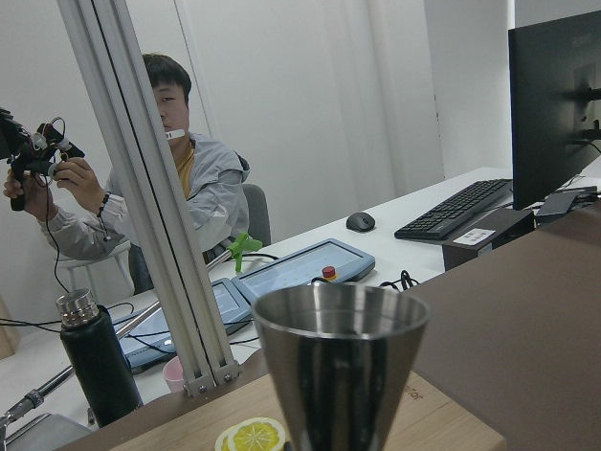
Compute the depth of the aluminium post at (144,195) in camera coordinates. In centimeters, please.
Roughly 48.3 cm.

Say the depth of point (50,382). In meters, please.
Roughly 0.709 m.

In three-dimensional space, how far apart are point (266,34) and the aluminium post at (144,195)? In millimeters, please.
Roughly 2228 mm.

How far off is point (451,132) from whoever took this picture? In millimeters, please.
Roughly 2248 mm.

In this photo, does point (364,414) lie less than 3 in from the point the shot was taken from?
No.

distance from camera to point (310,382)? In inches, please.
Roughly 7.1 in.

